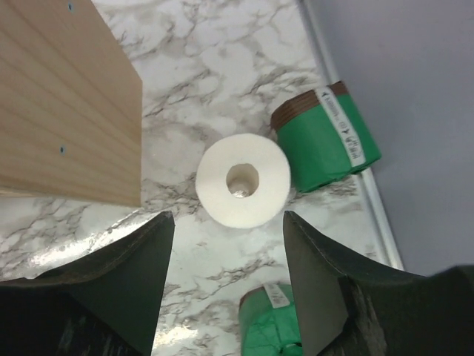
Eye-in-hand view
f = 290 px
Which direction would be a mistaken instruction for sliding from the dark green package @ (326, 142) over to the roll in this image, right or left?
Right.
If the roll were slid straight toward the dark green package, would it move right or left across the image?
Right.
